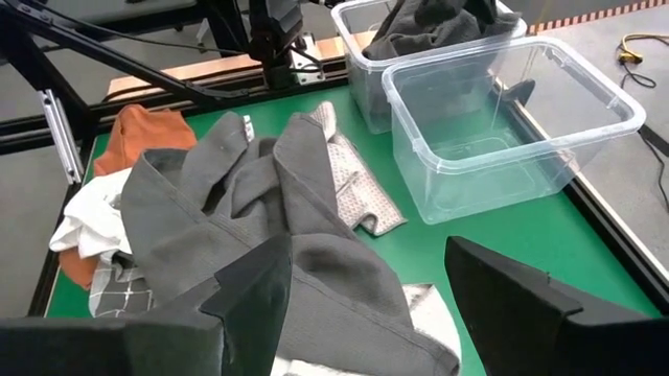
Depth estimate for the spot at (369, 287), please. 362 mm
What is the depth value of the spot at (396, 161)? 525 mm
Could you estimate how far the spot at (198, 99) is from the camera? 612 mm
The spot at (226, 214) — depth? 363 mm
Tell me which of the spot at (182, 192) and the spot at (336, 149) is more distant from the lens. the spot at (336, 149)
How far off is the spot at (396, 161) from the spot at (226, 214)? 275 mm
